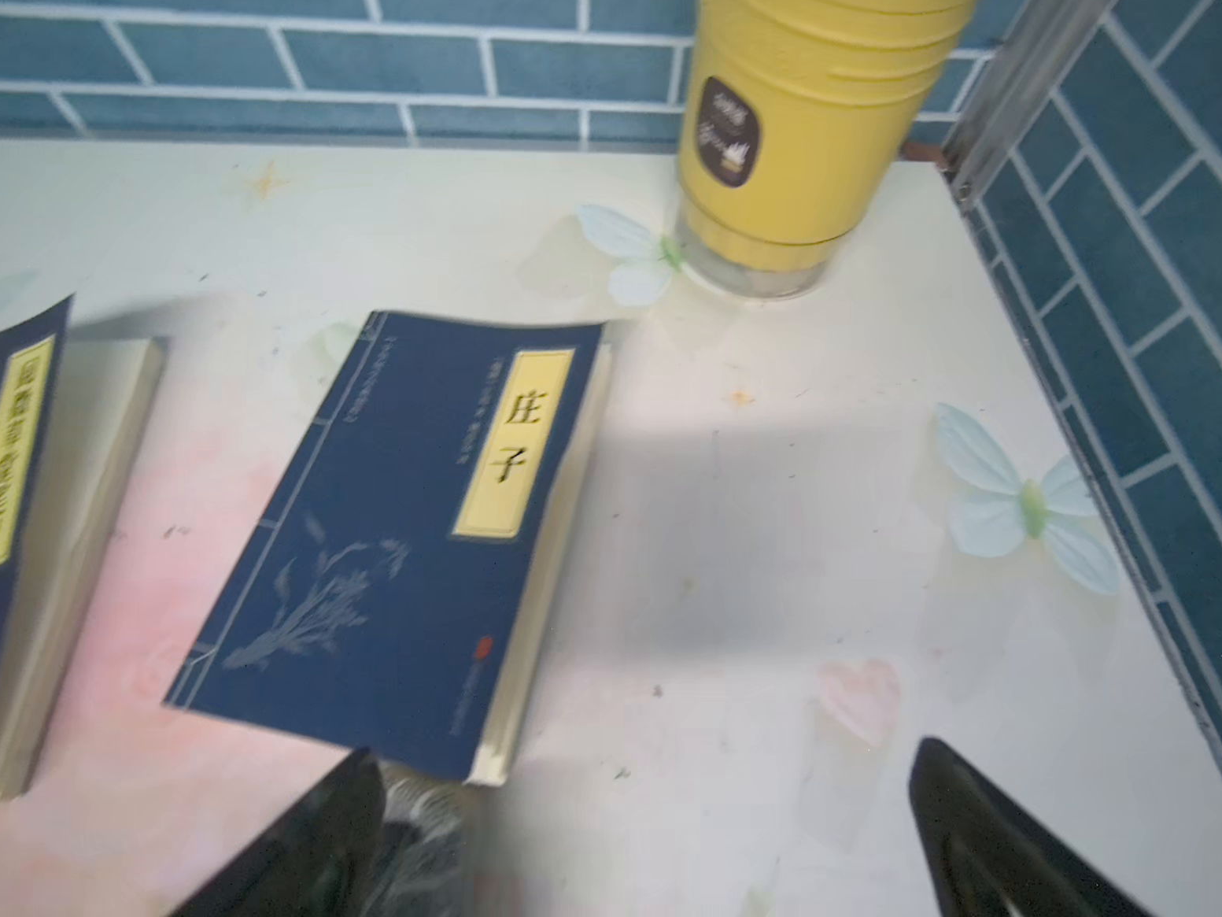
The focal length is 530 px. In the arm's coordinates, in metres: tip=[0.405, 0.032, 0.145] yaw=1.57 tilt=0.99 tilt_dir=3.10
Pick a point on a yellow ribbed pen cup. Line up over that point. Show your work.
Yellow ribbed pen cup: pixel (794, 120)
Where the gripper would land: (602, 768)
Offset right in the image ≈ 0.071 m
Offset up in the image ≈ 0.226 m
Image right, in the arm's axes = (cos(yaw), sin(yaw)) = (cos(1.57), sin(1.57)) = (0.001, 1.000)
Image up, in the arm's axes = (-sin(yaw), cos(yaw)) = (-1.000, 0.001)
Move = offset right × image right + offset up × image up = 0.071 × (0.001, 1.000) + 0.226 × (-1.000, 0.001) = (-0.226, 0.071) m
New position = tip + move = (0.405, 0.032) + (-0.226, 0.071) = (0.179, 0.103) m
Length of the move = √((-0.226)² + 0.071²) = 0.237 m
Lined up to begin with (within 0.02 m)? 0.237 ≥ 0.02, so no
